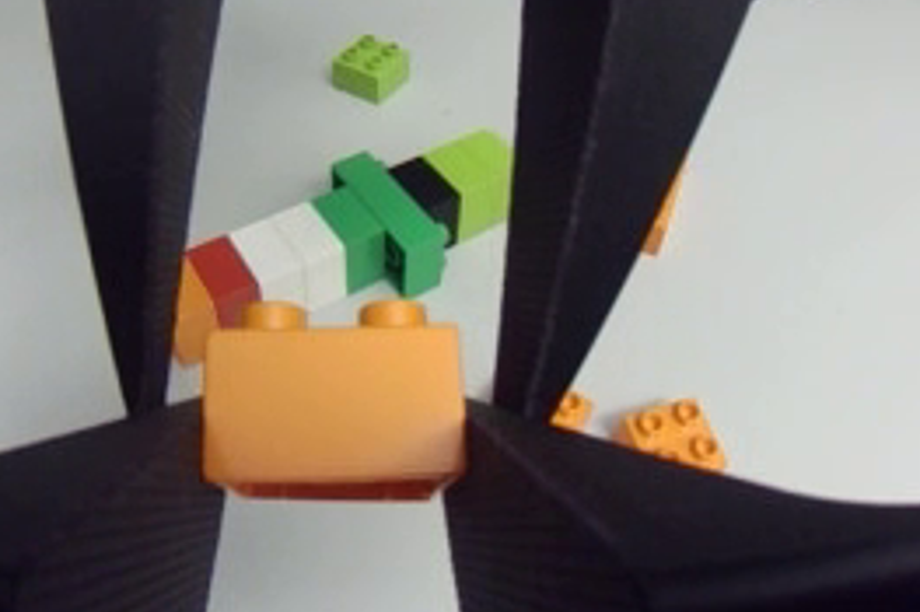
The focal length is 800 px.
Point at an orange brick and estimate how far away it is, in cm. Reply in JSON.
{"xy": [330, 400], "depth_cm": 10.0}
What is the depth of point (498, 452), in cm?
8.2
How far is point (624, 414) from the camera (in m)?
0.292
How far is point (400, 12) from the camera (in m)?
0.511
